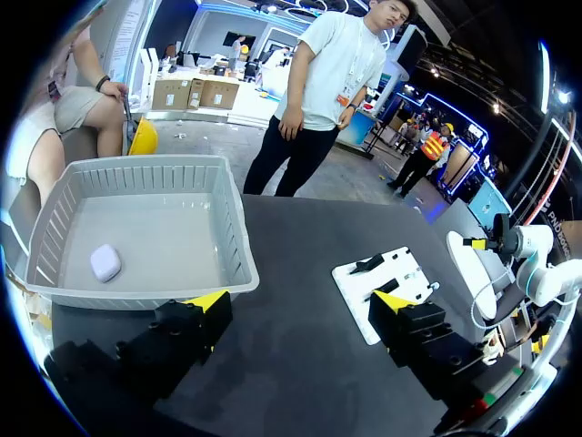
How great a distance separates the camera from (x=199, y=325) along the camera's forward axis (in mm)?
65

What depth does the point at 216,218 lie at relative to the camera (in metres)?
0.287

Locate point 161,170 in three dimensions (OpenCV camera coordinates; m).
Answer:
(-0.225, -0.085, 0.244)

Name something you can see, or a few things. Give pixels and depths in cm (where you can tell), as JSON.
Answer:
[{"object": "grey basket", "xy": [238, 228], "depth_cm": 21.1}, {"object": "pale case", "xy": [105, 262]}]

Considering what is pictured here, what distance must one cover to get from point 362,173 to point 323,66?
2.211 meters

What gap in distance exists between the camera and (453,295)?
1.488 feet

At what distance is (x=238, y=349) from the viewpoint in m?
0.178

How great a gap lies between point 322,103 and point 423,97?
611.8 cm

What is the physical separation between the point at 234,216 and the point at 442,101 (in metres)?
6.698

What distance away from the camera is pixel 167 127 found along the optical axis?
1.692 metres

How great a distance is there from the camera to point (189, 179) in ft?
0.929

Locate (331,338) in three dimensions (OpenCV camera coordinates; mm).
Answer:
(45, 163, 234)

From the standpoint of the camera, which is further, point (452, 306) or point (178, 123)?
point (178, 123)

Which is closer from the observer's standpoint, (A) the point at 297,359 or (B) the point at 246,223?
(A) the point at 297,359

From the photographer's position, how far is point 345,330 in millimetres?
251

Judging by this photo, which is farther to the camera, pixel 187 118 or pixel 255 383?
pixel 187 118

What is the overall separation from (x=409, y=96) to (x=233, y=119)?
555.9 centimetres

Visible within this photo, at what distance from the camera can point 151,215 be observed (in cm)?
23.0
